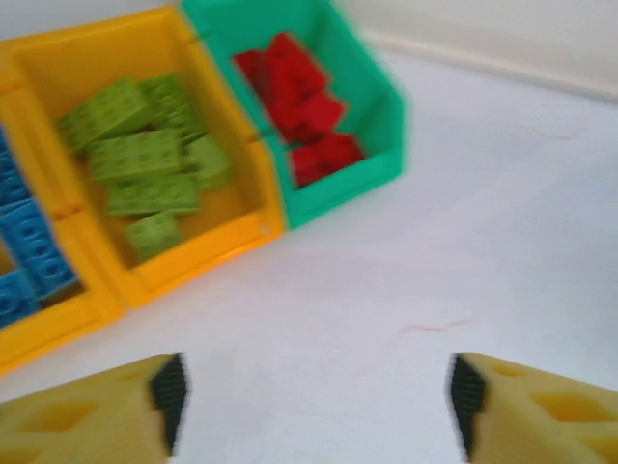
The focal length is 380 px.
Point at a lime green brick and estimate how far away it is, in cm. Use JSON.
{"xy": [147, 154], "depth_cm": 27.4}
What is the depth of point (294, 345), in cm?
28.9
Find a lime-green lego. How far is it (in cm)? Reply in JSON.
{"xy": [172, 192], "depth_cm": 28.8}
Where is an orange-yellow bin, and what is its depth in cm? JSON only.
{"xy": [54, 68], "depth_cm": 25.2}
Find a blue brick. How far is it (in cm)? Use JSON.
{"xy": [17, 300], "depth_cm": 23.6}
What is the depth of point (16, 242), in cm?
24.6
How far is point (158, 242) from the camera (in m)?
0.267
